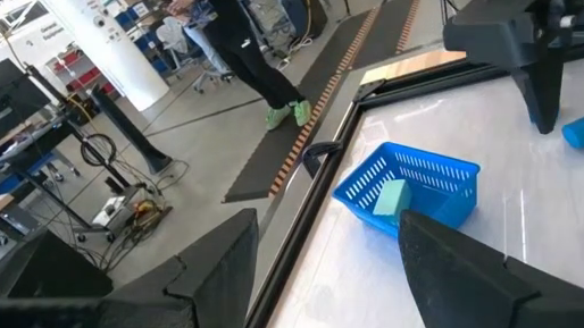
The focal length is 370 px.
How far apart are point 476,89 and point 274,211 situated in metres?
1.671

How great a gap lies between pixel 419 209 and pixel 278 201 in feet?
5.843

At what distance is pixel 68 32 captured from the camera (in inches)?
171.18

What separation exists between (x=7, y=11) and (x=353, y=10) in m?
3.807

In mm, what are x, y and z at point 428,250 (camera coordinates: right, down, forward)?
(32, 20, 85)

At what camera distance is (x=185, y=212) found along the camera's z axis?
275.8 cm

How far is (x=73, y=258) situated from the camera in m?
2.371

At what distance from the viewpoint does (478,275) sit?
67 mm

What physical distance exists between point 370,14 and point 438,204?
3.896m

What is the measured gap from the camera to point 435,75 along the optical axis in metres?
0.687

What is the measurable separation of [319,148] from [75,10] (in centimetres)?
484.2

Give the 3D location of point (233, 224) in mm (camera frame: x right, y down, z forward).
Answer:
(-15, 15, 93)

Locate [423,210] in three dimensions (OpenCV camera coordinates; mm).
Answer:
(166, 59, 464)

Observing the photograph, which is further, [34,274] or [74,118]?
[74,118]

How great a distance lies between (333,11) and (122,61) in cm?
279.9

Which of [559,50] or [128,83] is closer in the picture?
[559,50]

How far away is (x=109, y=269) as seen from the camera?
8.895 feet

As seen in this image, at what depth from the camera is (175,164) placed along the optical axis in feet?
12.051

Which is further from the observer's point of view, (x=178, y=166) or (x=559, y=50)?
(x=178, y=166)

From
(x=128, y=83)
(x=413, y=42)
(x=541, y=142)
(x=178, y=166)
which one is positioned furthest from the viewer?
(x=128, y=83)

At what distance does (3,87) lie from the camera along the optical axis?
2590 mm

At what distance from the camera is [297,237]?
0.543 meters

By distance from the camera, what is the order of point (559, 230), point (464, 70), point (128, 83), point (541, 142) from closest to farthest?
point (559, 230)
point (541, 142)
point (464, 70)
point (128, 83)
